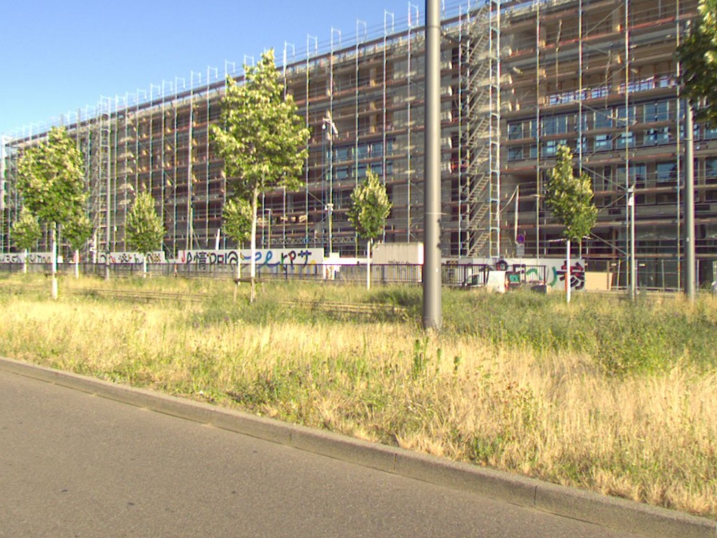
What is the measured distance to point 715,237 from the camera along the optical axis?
41.5 metres

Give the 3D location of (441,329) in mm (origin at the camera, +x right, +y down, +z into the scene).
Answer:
(1364, 951, 11218)

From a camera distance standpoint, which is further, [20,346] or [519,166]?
[519,166]

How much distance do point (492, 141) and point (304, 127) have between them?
38.2m

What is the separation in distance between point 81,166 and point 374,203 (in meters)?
14.4

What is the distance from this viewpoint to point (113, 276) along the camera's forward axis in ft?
174

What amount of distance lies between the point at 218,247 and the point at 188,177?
389 inches

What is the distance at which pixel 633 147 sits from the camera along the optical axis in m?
44.3

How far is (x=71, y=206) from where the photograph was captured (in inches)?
879

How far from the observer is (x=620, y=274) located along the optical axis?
47.1m

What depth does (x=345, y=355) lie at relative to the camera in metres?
10.2

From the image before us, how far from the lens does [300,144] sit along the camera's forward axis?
1570 centimetres

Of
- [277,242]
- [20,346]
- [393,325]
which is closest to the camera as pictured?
[20,346]

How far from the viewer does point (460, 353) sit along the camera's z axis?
27.5 ft

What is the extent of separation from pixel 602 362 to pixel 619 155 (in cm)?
4107

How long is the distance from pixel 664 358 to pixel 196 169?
73.1 m

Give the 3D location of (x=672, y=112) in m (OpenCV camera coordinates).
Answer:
(19.81, -9.60, 42.94)

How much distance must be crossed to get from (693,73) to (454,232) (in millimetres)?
43128

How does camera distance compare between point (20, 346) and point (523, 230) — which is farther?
point (523, 230)

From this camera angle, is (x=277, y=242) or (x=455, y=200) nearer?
(x=455, y=200)

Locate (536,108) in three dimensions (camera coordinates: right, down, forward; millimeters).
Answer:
(12916, -11297, 49339)

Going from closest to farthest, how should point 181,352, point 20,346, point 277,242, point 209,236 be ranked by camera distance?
point 181,352 → point 20,346 → point 277,242 → point 209,236

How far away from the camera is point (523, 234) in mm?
50281
